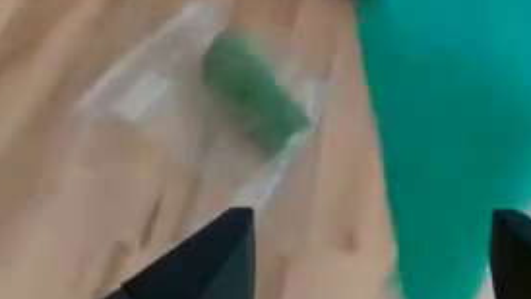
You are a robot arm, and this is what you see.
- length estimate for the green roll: 4 inches
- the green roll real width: 2 inches
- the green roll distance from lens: 20 inches
